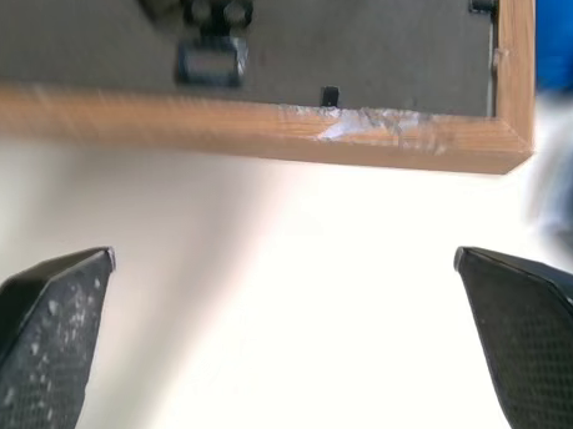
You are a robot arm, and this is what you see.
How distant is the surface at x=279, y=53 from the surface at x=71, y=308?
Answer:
8.1 centimetres
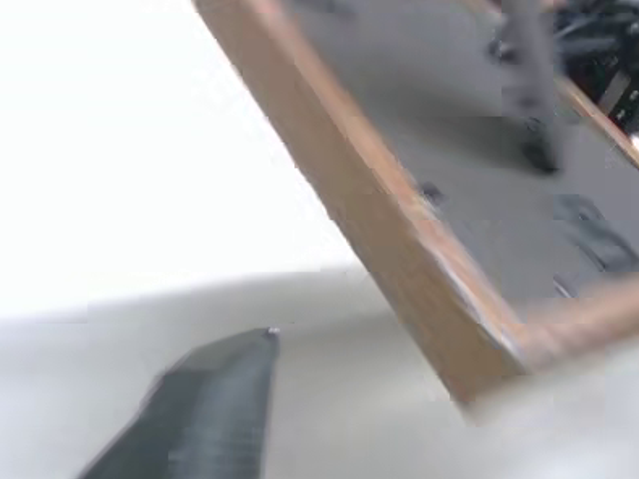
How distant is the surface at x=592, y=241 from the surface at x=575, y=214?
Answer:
1.0 centimetres
